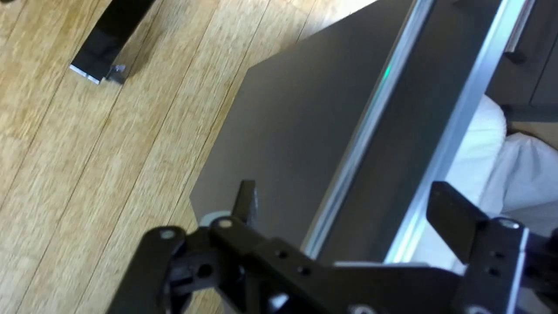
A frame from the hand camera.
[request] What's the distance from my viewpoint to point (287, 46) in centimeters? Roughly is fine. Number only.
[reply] 105
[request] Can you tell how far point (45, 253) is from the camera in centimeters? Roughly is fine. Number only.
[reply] 87
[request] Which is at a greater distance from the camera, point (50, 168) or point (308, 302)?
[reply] point (50, 168)
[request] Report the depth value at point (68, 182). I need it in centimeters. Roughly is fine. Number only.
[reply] 87
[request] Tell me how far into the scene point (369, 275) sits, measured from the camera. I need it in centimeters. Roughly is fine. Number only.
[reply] 9
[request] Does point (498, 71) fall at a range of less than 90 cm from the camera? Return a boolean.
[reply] true
